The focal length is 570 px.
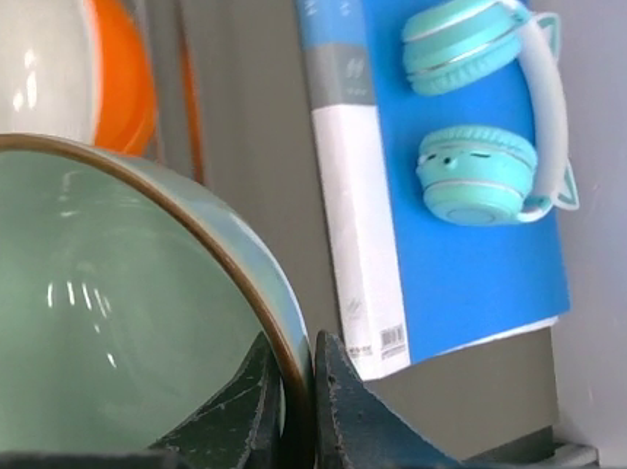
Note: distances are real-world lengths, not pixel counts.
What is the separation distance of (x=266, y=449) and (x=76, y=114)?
0.566 feet

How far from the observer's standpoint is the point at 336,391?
0.330ft

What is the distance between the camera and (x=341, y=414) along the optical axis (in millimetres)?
90

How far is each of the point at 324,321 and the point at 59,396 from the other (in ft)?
0.770

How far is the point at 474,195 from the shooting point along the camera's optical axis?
1.251 ft

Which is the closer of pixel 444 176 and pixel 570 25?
pixel 444 176

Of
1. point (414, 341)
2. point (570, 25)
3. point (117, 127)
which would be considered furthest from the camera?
point (570, 25)

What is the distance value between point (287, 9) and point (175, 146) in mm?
130

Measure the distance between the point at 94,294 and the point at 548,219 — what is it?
1.459 feet

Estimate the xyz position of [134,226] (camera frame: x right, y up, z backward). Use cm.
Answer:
(-4.9, 0.2, -15.7)

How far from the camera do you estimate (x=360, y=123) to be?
1.320ft

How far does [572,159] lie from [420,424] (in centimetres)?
28.1

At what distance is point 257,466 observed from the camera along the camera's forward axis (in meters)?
0.070

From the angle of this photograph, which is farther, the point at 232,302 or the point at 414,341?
the point at 414,341

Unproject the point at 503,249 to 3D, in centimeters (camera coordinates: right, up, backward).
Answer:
(16.0, -1.3, -47.9)

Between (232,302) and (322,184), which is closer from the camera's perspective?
(232,302)

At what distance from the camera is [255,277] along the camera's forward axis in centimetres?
11.6

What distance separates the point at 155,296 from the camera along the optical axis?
6.54 inches

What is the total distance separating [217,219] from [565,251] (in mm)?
485

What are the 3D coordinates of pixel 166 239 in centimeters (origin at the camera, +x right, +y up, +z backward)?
(-4.0, -0.1, -15.6)

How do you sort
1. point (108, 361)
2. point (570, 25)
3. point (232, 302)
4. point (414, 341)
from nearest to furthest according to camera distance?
point (232, 302) < point (108, 361) < point (414, 341) < point (570, 25)

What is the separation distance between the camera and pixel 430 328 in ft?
1.404

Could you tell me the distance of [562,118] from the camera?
1.627 ft
